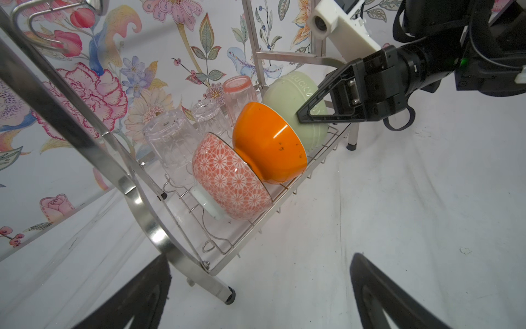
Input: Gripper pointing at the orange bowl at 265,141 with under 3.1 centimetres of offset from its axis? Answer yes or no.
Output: yes
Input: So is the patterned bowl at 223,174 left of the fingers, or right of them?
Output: left
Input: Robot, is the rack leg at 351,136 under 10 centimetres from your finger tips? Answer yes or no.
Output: no
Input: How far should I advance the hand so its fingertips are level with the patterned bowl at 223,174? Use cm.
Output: 9.7 centimetres
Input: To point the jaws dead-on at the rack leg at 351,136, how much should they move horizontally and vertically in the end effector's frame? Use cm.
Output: 17.0 centimetres to the right, 2.7 centimetres down
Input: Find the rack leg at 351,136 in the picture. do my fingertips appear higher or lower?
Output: lower
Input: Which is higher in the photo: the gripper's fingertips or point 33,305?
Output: the gripper's fingertips
